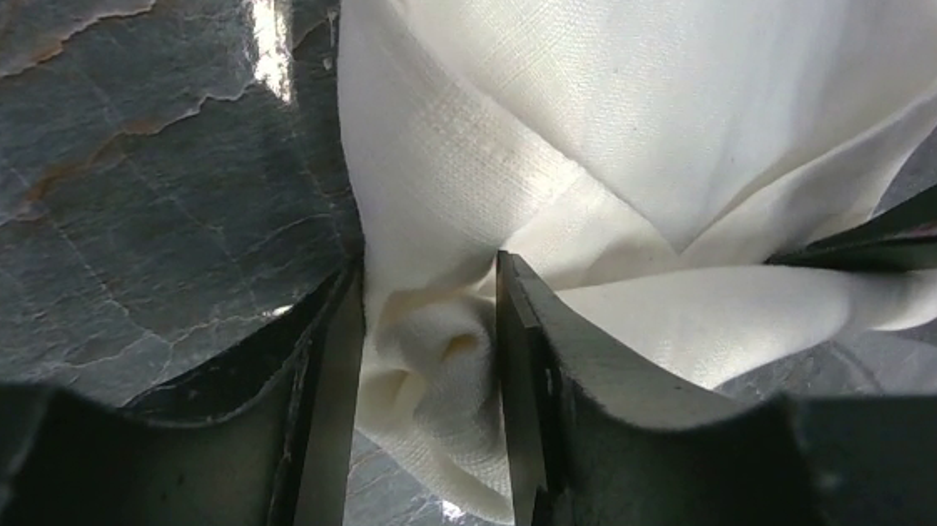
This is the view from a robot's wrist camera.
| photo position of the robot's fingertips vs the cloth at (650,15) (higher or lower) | Lower. |
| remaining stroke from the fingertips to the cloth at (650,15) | 0.065 m. |
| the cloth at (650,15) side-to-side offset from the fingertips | Right: 0.059 m. |
